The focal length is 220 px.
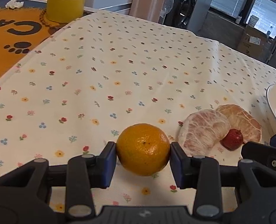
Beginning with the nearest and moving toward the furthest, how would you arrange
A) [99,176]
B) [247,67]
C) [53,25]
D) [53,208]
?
1. [99,176]
2. [53,208]
3. [53,25]
4. [247,67]

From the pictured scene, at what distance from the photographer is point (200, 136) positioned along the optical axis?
0.221m

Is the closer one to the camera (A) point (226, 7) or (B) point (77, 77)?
(B) point (77, 77)

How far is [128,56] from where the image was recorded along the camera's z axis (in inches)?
12.99

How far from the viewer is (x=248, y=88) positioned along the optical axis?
0.362m

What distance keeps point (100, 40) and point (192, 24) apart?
2.156 metres

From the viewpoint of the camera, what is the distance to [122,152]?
0.146m

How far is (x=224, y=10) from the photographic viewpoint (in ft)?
8.125

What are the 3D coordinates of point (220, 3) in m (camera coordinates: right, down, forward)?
(1.081, -1.415, 2.459)

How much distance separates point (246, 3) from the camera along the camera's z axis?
226.6cm

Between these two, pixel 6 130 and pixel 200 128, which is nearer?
pixel 6 130

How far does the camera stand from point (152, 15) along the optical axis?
1219mm

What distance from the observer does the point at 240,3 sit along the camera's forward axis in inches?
91.67

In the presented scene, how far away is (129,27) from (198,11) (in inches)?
80.84

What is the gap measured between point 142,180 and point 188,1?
75.08 inches

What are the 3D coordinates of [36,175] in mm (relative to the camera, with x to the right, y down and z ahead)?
(-43, 27, 82)

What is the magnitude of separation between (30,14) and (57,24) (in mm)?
78
